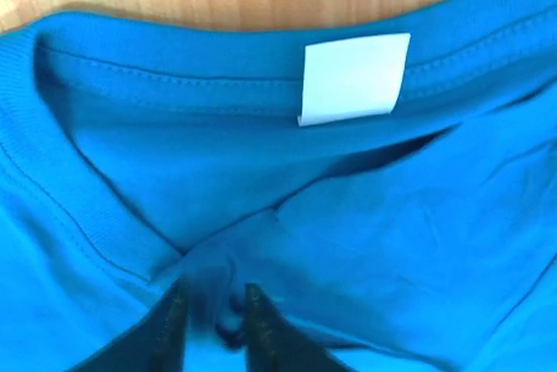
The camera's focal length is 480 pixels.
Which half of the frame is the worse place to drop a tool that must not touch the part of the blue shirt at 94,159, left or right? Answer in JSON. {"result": "left"}
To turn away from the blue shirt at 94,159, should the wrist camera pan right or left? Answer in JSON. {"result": "right"}
